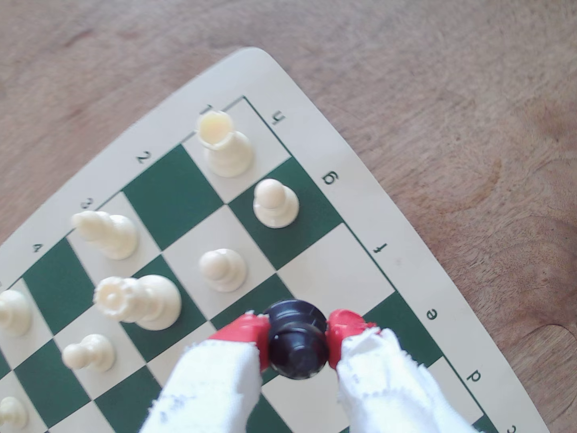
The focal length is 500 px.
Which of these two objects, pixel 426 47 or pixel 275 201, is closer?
pixel 275 201

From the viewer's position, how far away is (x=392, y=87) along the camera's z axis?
0.744 feet

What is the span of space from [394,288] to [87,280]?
0.470ft

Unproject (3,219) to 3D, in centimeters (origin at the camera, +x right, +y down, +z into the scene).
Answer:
(-15.5, 0.1, 22.9)

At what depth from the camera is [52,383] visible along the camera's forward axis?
0.693ft

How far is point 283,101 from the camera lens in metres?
0.228

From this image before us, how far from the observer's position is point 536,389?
198 millimetres

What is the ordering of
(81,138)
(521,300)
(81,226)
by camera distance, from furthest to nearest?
(81,138), (521,300), (81,226)

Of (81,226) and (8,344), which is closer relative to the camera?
(81,226)

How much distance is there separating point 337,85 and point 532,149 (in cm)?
10.3

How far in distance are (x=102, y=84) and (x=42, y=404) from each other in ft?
0.566

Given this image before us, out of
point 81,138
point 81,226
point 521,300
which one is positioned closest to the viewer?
point 81,226

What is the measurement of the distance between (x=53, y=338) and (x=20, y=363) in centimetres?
2.9

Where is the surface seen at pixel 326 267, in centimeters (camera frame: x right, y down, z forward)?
(1.7, 2.2, 21.4)

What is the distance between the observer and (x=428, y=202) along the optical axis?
217mm

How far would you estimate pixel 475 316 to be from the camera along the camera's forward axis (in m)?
0.206

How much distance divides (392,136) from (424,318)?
8.4 centimetres

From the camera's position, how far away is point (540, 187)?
215 mm

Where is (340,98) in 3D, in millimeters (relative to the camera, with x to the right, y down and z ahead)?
(25, -56, 227)

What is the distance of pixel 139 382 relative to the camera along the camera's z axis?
0.210 metres

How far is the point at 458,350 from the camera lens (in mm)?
204

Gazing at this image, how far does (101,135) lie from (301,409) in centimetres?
16.3
